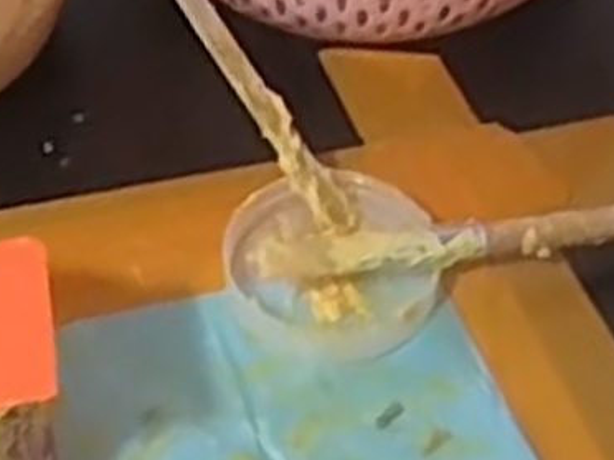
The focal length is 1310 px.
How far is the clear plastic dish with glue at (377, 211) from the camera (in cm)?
40.6
